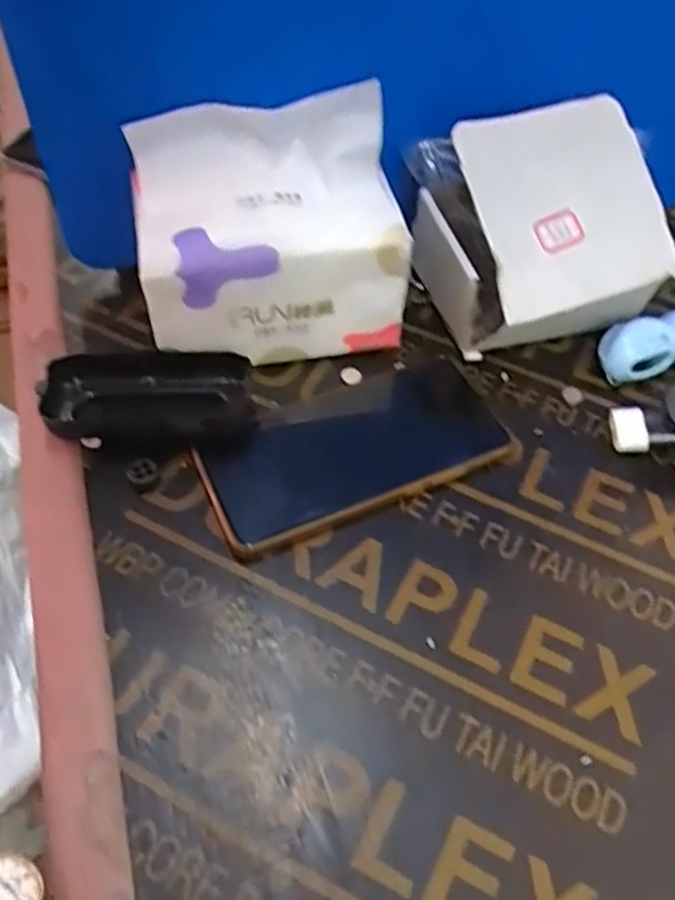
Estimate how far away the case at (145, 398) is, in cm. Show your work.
Edges: (38, 401), (252, 401)
Real size ≈ 11.6 cm
Size in the image = 252 - 38 = 214 px
Focal length ≈ 720 px
Depth = focal length * real size / size in the image = 720 * 11.6 / 214 = 39.0 cm
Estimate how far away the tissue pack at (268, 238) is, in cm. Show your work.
Edges: (138, 273), (410, 233)
Real size ≈ 15.4 cm
Size in the image = sqrt((410 - 138)^2 + (273 - 233)^2) = 275 px
Depth = focal length * real size / size in the image = 720 * 15.4 / 275 = 40.3 cm
